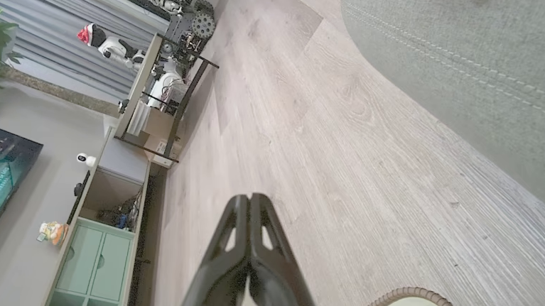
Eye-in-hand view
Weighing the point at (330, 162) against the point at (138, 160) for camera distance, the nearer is the point at (330, 162).
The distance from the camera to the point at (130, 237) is 6.4 ft.
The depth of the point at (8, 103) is 8.7 ft.
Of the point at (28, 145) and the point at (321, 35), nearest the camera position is the point at (321, 35).
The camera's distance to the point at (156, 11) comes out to 11.8 ft.
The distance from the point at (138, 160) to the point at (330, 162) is 6.2 ft.
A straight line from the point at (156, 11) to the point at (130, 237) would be 8.5 ft long.
